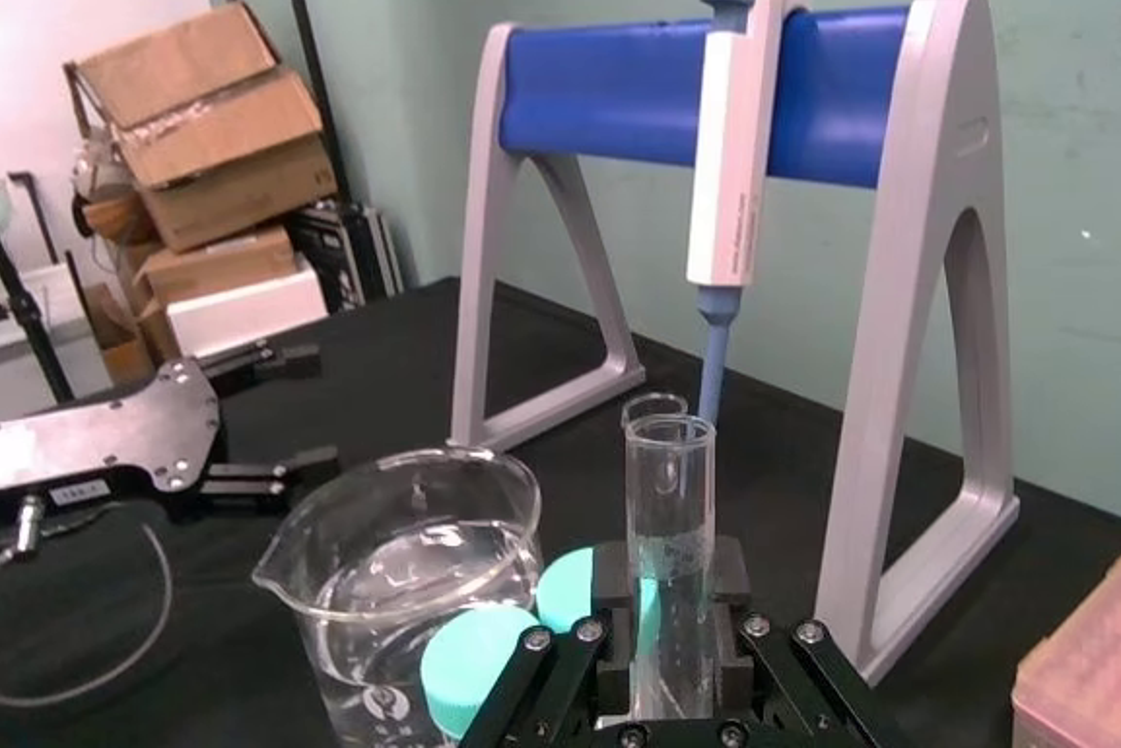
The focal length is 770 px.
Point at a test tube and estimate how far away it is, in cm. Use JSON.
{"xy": [673, 601], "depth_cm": 15.2}
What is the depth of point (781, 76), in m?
0.318
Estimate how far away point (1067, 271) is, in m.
0.651
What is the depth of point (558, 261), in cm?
128.1
